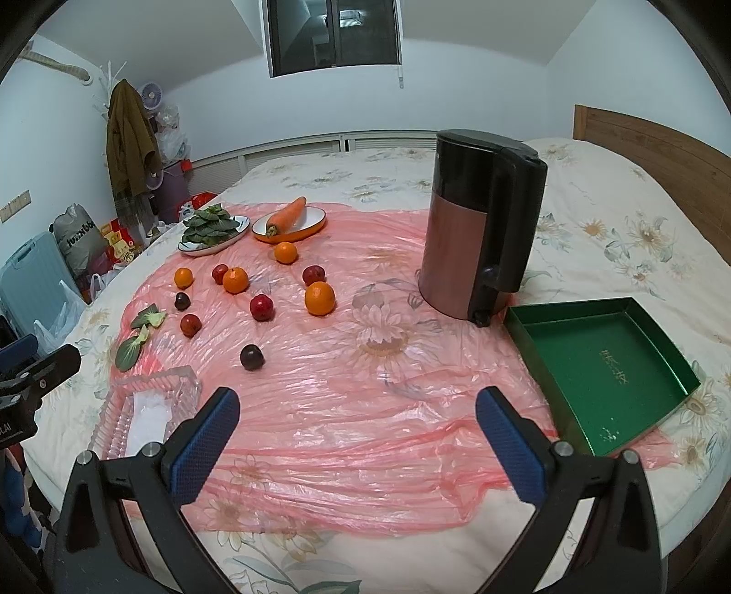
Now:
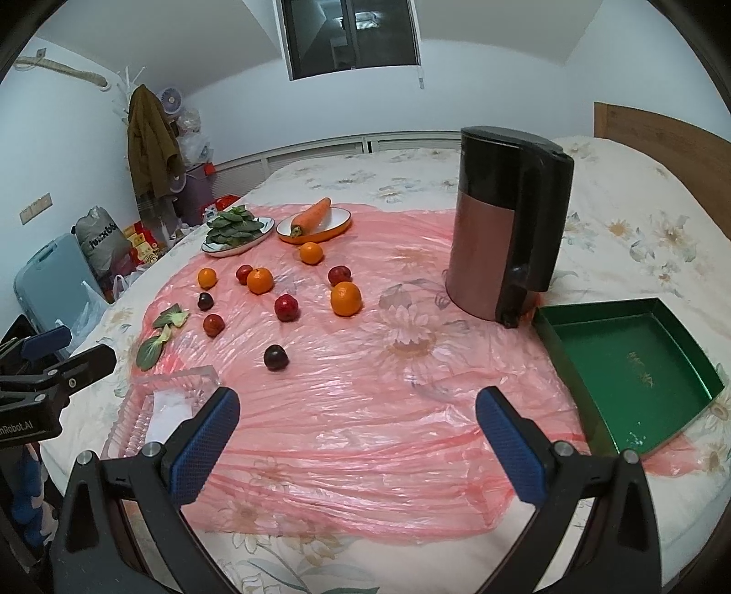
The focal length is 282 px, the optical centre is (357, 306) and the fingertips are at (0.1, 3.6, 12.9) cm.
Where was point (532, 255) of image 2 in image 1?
[502, 257]
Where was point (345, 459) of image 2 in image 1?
[321, 456]
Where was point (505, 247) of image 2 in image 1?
[477, 249]
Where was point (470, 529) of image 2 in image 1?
[446, 523]
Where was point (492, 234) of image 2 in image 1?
[464, 235]
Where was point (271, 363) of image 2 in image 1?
[247, 363]
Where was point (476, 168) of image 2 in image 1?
[450, 171]
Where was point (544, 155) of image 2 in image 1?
[517, 160]
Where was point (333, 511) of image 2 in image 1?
[312, 507]
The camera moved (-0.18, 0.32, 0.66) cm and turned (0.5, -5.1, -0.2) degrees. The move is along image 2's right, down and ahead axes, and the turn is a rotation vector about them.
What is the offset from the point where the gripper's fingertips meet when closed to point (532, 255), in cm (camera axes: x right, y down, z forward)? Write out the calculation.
Same point in image 1: (502, 257)
Lens distortion: too large to triangulate
Depth ≈ 23.3 cm
Right of the camera ≈ 17.0 cm
Down from the camera ≈ -4.9 cm
Offset = (right, down, depth) - fingertips = (17.0, -4.9, 23.3) - (0.1, 3.6, 12.9) = (16.9, -8.5, 10.4) cm
Would the fingertips close on that exact spot? no
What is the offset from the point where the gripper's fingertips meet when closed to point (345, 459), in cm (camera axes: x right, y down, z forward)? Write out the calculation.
Same point in image 1: (321, 456)
Lens distortion: too large to triangulate
Depth ≈ 20.1 cm
Right of the camera ≈ -1.0 cm
Down from the camera ≈ 12.3 cm
Offset = (right, down, depth) - fingertips = (-1.0, 12.3, 20.1) - (0.1, 3.6, 12.9) = (-1.1, 8.7, 7.2) cm
Would the fingertips close on that exact spot? no
